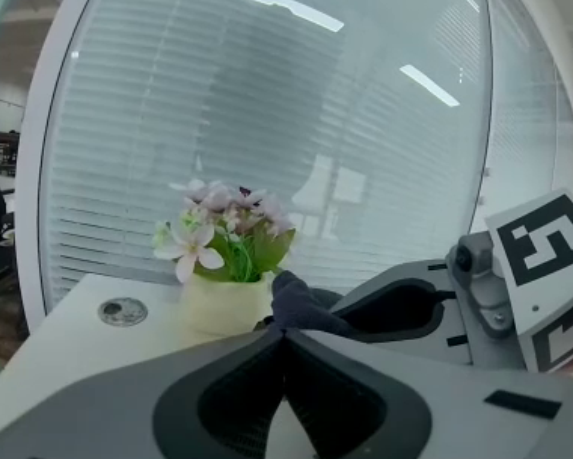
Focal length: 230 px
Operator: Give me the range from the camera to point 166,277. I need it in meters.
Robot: Point 166,277 sits about 0.375 m away.
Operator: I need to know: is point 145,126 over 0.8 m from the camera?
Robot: No
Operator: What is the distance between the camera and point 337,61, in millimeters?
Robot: Maybe 382 mm.
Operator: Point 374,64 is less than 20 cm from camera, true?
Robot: No
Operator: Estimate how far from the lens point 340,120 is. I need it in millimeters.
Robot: It's 417 mm away.
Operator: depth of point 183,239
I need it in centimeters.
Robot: Somewhere near 22.2 cm.
